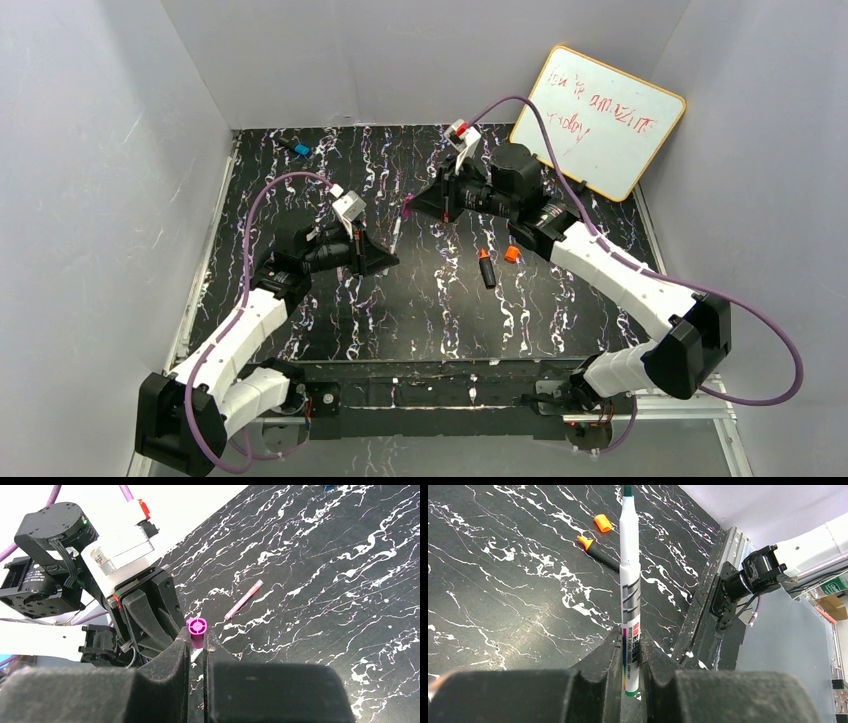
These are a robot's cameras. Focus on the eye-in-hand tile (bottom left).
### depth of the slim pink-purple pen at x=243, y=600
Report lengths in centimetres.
49.1 cm

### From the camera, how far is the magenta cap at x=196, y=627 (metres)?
0.135 m

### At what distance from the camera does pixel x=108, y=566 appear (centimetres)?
17.1 cm

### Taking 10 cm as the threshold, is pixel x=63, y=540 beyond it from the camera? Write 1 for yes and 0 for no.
1

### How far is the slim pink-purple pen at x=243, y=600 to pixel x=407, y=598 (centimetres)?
29.1 cm

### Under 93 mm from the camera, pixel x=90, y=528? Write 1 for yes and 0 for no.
0

